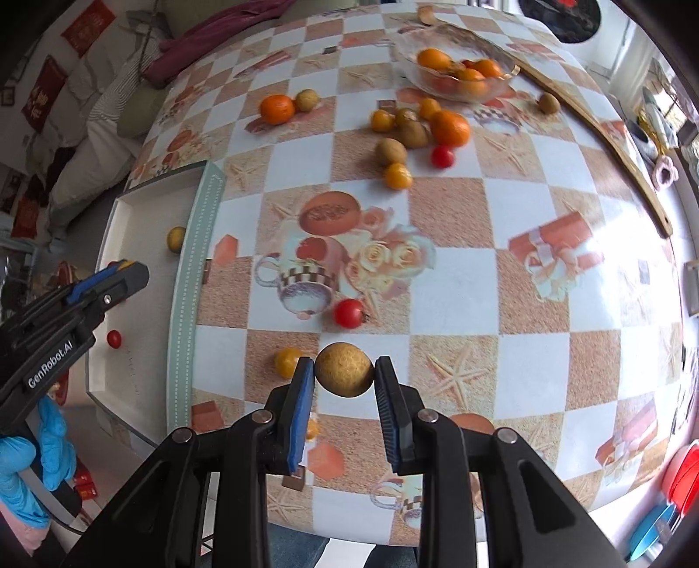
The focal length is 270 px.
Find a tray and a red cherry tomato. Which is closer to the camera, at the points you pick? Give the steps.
Tray: pixel (142, 381), depth ≈ 23.6 cm
Red cherry tomato: pixel (350, 310), depth ≈ 18.1 cm
Comparison: 18.1 < 23.6
Answer: red cherry tomato
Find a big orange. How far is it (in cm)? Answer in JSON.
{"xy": [450, 129], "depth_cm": 17.2}
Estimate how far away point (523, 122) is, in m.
0.183
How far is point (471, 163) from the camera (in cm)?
19.1
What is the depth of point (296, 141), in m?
0.238
